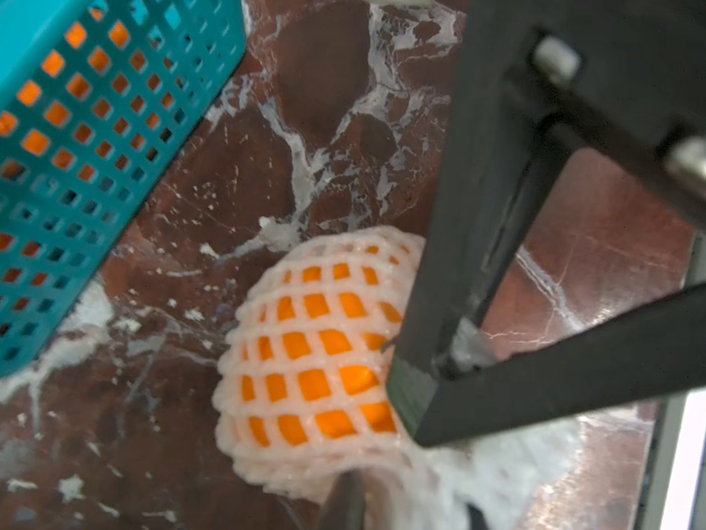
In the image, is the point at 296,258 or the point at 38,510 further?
the point at 38,510

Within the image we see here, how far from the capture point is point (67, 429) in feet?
0.627

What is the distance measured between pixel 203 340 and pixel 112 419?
0.049m

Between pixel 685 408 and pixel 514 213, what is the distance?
142mm

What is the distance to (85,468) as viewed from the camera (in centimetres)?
18.6

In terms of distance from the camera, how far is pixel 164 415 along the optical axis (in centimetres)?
18.5

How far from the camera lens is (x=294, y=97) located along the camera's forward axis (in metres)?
0.213

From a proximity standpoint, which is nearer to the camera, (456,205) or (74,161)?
(456,205)

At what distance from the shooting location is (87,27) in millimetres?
130

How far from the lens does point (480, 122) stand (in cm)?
5.8

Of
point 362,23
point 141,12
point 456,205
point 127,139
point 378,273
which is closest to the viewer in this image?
point 456,205

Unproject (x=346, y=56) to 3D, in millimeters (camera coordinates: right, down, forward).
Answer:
(-2, -105, 214)

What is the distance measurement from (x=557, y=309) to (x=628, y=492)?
0.071 metres

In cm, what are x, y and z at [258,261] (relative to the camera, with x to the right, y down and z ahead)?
(-4.3, -0.2, 19.4)

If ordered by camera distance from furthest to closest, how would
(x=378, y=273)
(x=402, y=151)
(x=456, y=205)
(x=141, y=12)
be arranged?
(x=402, y=151) > (x=141, y=12) > (x=378, y=273) > (x=456, y=205)

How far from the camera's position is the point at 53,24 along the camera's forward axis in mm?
106

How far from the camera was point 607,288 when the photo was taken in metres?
0.162

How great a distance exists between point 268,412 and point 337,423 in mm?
20

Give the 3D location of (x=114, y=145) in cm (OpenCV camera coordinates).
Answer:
(-9.2, -4.4, 16.8)

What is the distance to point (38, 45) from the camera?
0.105 metres

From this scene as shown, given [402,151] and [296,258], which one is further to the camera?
[402,151]

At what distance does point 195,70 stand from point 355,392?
164 millimetres

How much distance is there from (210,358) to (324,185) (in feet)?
0.299
